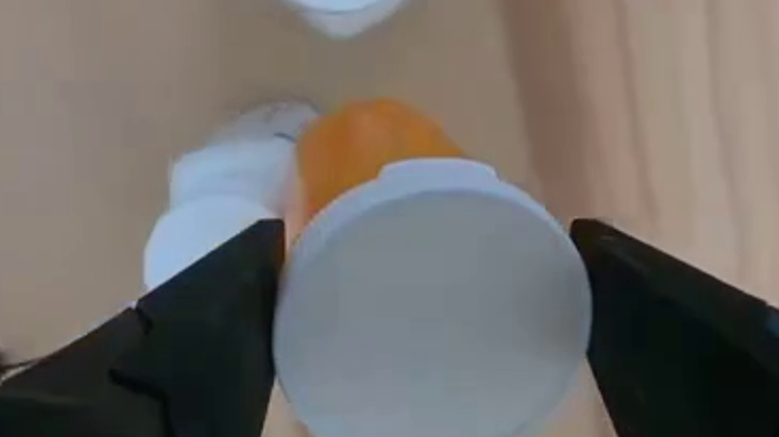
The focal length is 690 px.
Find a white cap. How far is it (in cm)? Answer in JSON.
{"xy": [434, 306], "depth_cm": 9.0}
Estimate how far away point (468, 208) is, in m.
0.087
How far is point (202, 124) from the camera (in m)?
0.233
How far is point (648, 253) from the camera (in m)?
0.091
